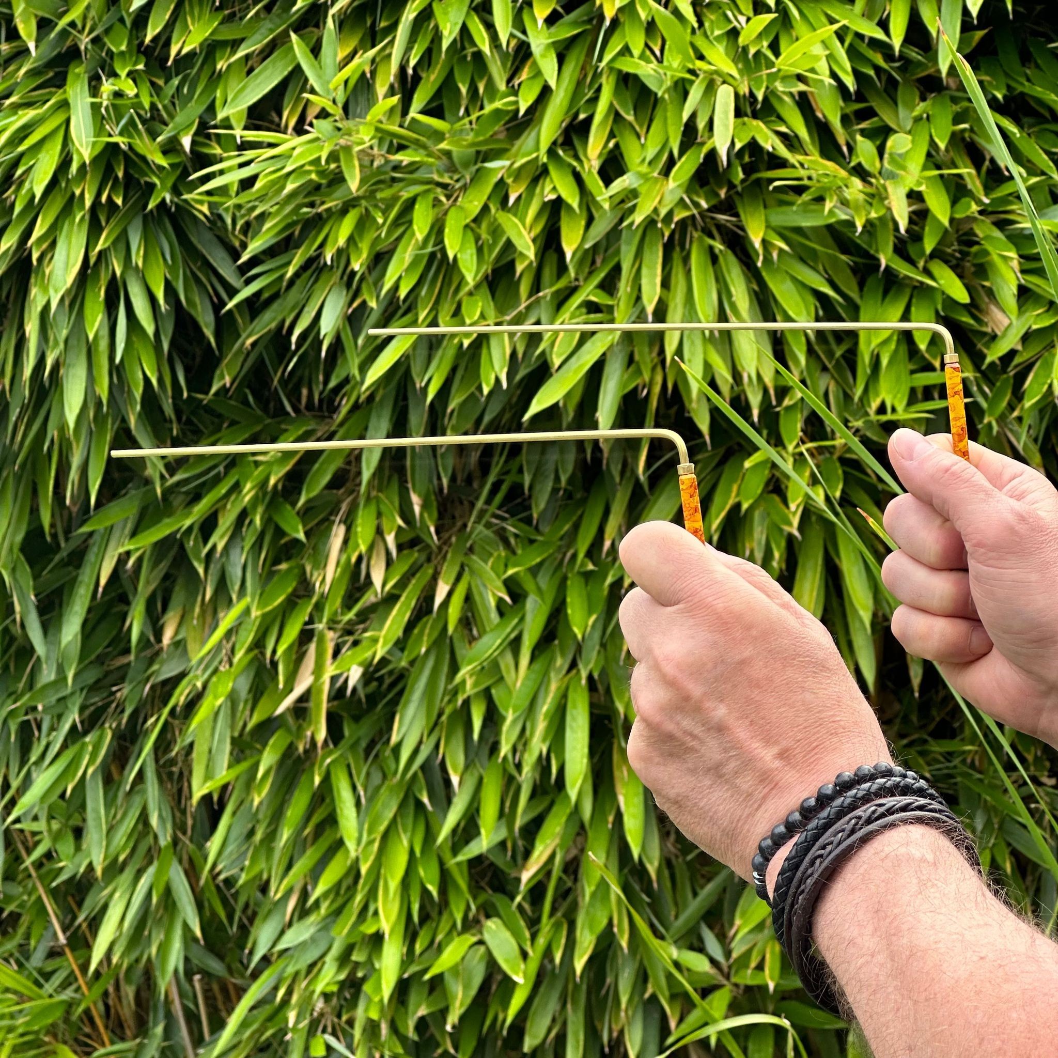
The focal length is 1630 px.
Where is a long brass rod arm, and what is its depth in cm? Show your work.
Pixel: (689, 325)
Edge pixels: (371, 329), (947, 329)
Apparent size = 947 - 371 = 576 px
Physical size ~ 22.3 cm
Depth = focal length * physical size / apparent size = 1630 * 22.3 / 576 = 63.1 cm
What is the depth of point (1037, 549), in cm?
62.2
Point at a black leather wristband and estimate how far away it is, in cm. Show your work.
Pixel: (835, 860)
Edge pixels: (790, 960), (921, 801)
Apparent size = sqrt((921 - 790)**2 + (960 - 801)**2) = 206 px
Physical size ~ 7.1 cm
Depth = focal length * physical size / apparent size = 1630 * 7.1 / 206 = 56.2 cm
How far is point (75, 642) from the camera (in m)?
1.14
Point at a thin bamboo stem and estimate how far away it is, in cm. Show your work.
Pixel: (62, 940)
Edge pixels: (12, 830), (109, 1044)
Apparent size = sqrt((109 - 12)**2 + (1044 - 830)**2) = 235 px
Physical size ~ 17.0 cm
Depth = focal length * physical size / apparent size = 1630 * 17.0 / 235 = 117.9 cm
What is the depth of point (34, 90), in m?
1.11
